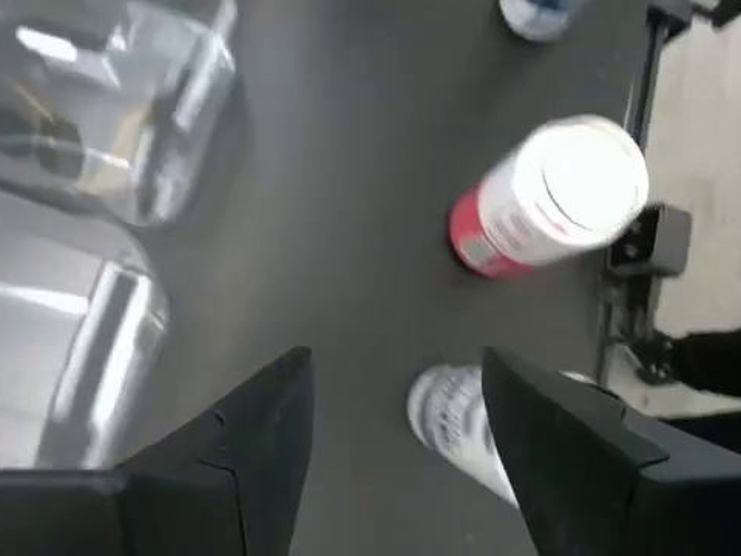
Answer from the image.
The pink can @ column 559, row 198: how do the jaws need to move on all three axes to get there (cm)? right 8.9, up 1.2 and forward 14.4
